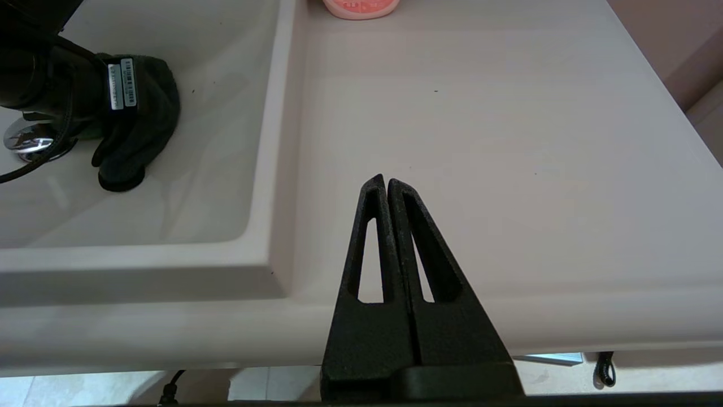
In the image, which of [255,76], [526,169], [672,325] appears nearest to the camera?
[672,325]

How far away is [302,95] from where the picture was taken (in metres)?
0.341

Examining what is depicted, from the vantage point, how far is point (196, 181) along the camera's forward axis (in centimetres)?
33.3

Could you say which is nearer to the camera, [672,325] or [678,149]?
[672,325]

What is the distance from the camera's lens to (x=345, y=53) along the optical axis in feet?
1.227

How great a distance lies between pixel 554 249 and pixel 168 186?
12.97 inches

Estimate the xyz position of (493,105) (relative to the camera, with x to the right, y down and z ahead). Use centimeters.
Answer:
(11.8, -9.1, 33.1)

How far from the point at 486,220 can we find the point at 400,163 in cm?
8.2

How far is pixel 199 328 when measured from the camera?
232 millimetres

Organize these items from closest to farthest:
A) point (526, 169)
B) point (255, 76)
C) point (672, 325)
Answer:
1. point (672, 325)
2. point (526, 169)
3. point (255, 76)

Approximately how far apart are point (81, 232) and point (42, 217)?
0.159ft

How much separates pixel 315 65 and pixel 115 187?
22.4cm

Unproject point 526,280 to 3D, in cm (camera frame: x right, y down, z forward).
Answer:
(11.0, 5.1, 24.5)

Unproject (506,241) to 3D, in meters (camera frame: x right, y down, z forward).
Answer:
(0.103, 0.026, 0.260)

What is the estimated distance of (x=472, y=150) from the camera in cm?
30.5

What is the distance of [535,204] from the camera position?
276mm

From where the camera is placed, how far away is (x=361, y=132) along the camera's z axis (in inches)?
12.60

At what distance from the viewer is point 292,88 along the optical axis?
1.013ft

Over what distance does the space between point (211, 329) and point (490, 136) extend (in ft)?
0.857

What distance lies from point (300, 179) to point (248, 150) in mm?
69

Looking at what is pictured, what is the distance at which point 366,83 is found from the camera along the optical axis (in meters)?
0.351

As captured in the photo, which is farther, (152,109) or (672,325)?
(152,109)

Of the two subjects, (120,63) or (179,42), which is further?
(179,42)
